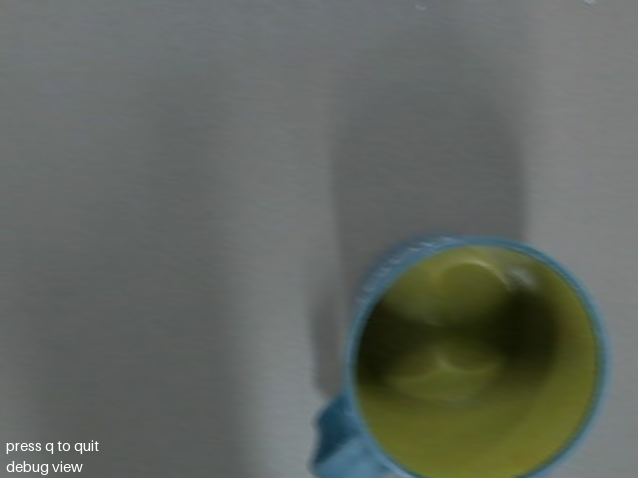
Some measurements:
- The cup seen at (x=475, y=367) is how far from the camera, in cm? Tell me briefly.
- Looks like 33.6 centimeters.
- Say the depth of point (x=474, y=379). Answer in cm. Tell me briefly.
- Close to 33.6 centimeters.
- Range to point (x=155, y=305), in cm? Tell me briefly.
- It's about 33.6 centimeters away.
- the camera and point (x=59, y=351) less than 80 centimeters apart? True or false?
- True.
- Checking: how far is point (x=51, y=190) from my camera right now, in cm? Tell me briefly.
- Roughly 33.3 centimeters.
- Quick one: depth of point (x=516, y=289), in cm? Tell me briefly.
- Its depth is about 33.0 centimeters.
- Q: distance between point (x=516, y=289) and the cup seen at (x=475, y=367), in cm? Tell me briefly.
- 4.0 centimeters
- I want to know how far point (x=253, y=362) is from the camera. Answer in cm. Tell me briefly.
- 33.7 centimeters, roughly.
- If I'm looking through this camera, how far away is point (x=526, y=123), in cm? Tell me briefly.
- 33.1 centimeters, roughly.
